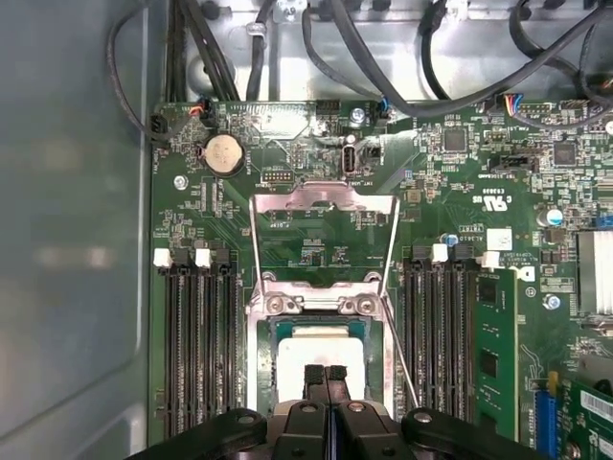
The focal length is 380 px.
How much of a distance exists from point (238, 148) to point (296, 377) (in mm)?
119

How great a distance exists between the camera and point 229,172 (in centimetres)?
19.9

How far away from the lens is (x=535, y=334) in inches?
7.72

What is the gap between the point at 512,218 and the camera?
199mm

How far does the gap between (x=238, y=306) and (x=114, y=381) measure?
65 millimetres

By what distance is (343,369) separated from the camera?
156mm

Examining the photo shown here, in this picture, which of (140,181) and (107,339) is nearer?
(107,339)

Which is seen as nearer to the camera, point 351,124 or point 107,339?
point 107,339

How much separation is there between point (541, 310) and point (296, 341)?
5.07 inches

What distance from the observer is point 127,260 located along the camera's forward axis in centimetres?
18.5

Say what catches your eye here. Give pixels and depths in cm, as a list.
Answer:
- thin metal locking lever (401,357): 19.4 cm
- cpu cover (322,198): 20.0 cm

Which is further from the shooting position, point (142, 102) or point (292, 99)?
point (292, 99)

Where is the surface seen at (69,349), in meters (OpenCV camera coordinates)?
(-0.087, 0.043, 0.140)

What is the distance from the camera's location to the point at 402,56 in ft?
0.714

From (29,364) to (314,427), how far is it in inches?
3.65

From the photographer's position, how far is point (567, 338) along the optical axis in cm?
19.6

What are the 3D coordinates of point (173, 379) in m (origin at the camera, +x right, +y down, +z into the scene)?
(-0.068, 0.075, 0.196)

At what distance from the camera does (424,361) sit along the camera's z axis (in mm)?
195
